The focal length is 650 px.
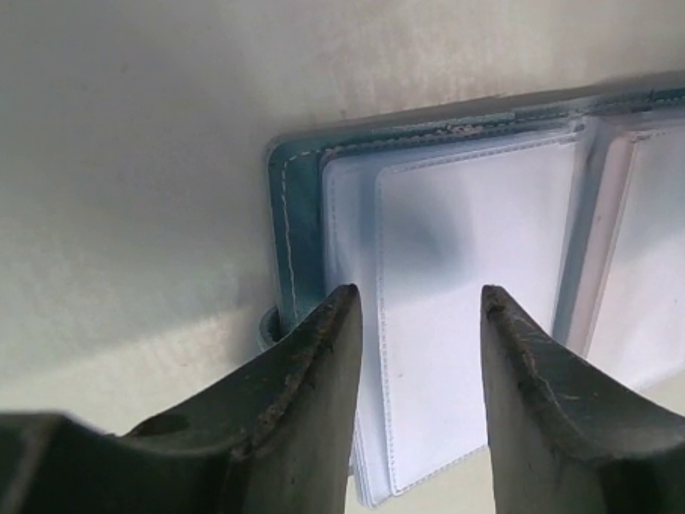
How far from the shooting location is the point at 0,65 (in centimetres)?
11.2

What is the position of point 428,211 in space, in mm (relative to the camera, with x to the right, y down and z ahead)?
(20, -10, 147)

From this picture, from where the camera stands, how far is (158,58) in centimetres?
11.9

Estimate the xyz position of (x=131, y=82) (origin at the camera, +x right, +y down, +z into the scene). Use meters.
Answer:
(-0.037, -0.031, 0.120)

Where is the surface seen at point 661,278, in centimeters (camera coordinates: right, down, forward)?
(9.6, 0.7, 18.4)

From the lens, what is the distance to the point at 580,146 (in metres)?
0.154

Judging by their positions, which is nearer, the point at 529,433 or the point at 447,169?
the point at 529,433

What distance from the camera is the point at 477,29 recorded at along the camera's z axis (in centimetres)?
13.6

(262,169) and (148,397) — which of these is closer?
(262,169)

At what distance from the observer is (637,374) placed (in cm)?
20.4

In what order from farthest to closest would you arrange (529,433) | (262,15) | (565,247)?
1. (565,247)
2. (262,15)
3. (529,433)

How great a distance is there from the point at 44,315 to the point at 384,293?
71 mm

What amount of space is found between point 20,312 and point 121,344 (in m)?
0.021

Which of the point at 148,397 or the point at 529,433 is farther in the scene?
the point at 148,397

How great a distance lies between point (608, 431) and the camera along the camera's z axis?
2.64 inches

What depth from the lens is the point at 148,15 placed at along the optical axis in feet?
0.376

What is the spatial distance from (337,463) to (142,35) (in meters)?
0.081

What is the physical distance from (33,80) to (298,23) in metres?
0.047

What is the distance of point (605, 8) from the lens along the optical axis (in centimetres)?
14.4

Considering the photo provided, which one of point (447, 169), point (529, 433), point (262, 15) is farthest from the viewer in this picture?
point (447, 169)

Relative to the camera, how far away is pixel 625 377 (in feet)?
0.664

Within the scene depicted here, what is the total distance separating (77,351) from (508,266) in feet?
0.332

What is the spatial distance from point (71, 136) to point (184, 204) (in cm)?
2.4
